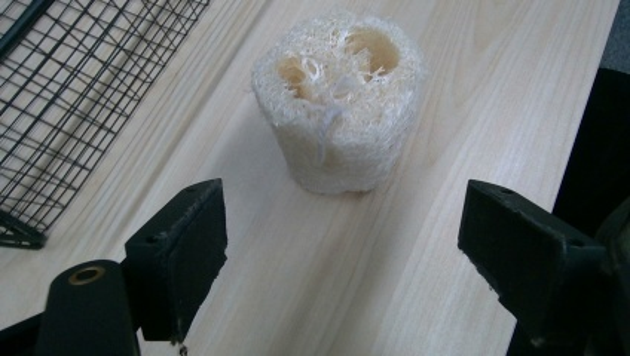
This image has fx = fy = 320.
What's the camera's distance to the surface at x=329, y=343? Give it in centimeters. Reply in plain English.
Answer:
The distance between the lens and the surface at x=329, y=343 is 16.4 centimeters.
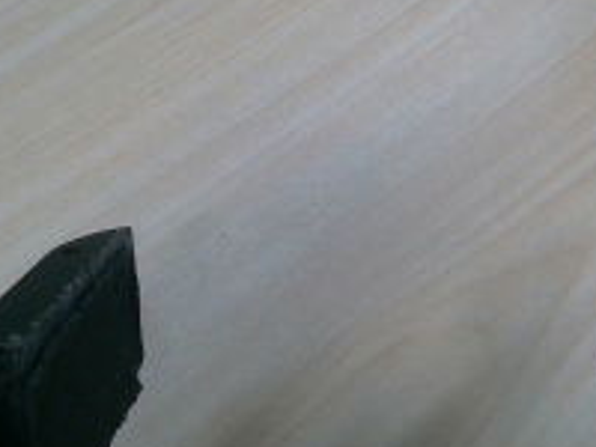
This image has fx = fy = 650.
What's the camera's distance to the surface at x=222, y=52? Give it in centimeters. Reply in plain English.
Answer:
The distance between the lens and the surface at x=222, y=52 is 17.2 centimeters.
